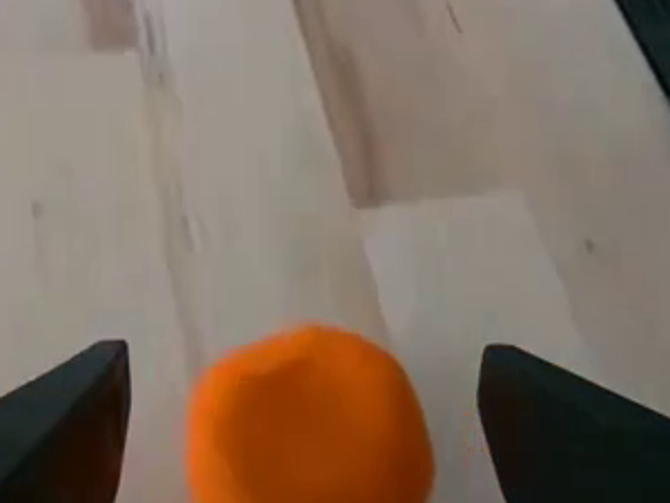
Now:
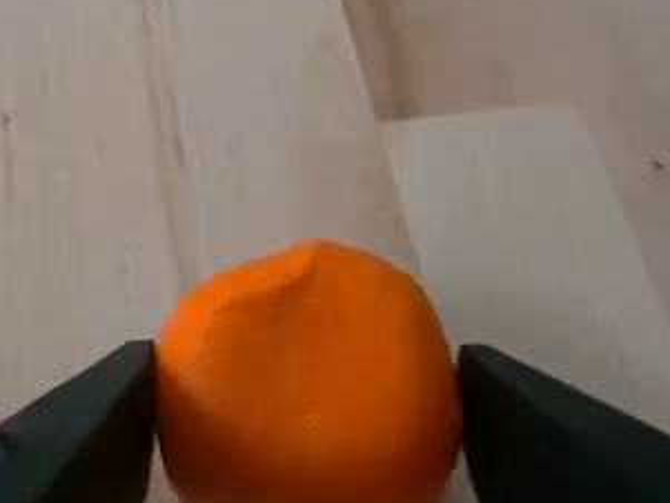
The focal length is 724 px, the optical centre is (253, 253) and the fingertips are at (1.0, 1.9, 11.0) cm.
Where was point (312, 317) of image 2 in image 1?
[308, 390]
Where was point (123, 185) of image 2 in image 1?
[138, 267]
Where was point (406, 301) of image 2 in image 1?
[385, 374]
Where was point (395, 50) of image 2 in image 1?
[368, 142]
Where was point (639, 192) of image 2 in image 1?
[574, 267]
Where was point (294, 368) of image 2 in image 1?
[294, 434]
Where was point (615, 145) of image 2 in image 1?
[553, 228]
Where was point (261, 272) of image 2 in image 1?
[263, 353]
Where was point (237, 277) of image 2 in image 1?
[243, 357]
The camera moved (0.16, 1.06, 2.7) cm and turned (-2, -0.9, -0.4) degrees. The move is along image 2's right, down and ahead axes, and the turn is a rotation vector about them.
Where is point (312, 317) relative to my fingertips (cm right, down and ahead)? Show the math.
Match in image 1: (308, 390)
Lens distortion: small
With the camera's turn undone = (308, 390) rotated by (2, 0.9, 0.4) degrees = (318, 365)
Disparity in y = 365 - 317 = 48 px
Pixels from centre = 365 - 253 = 112 px
Depth = (focal length * move down - pixels from centre * move ahead) / disparity = (724 * 1.06 - 112 * 2.7) / 48 = (767.44 - 302.4) / 48 = 465.04 / 48 = 9.7 cm
Right of the camera = (x - centre x) * depth / focal length = (312 - 253) * 9.7 / 724 = 0.8 cm
Down from the camera = (y - centre y) * depth / focal length = (317 - 253) * 9.7 / 724 = 0.9 cm
Offset = (right, down, depth) - fingertips = (0.8, 0.9, 9.7) - (1.0, 1.9, 11.0) = (-0.2, -1.0, -1.3) cm
Is that point where the fingertips would close? maybe
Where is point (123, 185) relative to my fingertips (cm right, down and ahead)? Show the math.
Match in image 1: (138, 267)
Lens distortion: small
With the camera's turn undone = (138, 267) rotated by (2, 0.9, 0.4) degrees = (150, 241)
Disparity in y = 241 - 185 = 56 px
Pixels from centre = 241 - 253 = -12 px
Depth = (focal length * move down - pixels from centre * move ahead) / disparity = (724 * 1.06 - (-12) * 2.7) / 56 = (767.44 - (-32.4)) / 56 = 799.84 / 56 = 14.3 cm
Right of the camera = (x - centre x) * depth / focal length = (123 - 253) * 14.3 / 724 = -2.6 cm
Down from the camera = (y - centre y) * depth / focal length = (185 - 253) * 14.3 / 724 = -1.3 cm
Offset = (right, down, depth) - fingertips = (-2.6, -1.3, 14.3) - (1.0, 1.9, 11.0) = (-3.6, -3.2, 3.3) cm
Is that point where the fingertips would close? no
